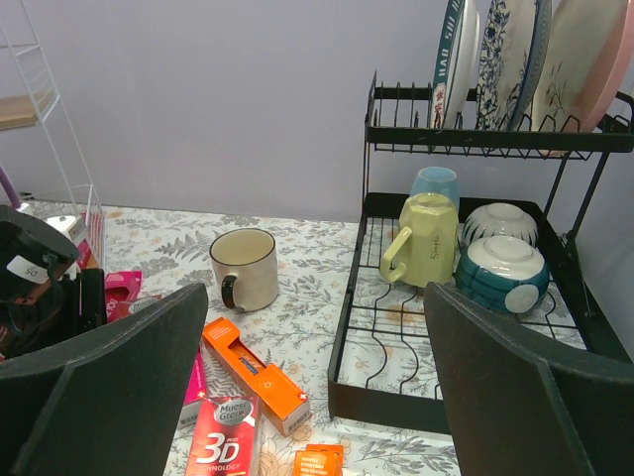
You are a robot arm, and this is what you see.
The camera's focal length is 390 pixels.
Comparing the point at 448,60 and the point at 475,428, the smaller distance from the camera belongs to the point at 475,428.
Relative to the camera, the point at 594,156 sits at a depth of 58.5 cm.
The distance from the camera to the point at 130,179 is 81.8 cm.
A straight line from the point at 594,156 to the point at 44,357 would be 71.4 cm long.
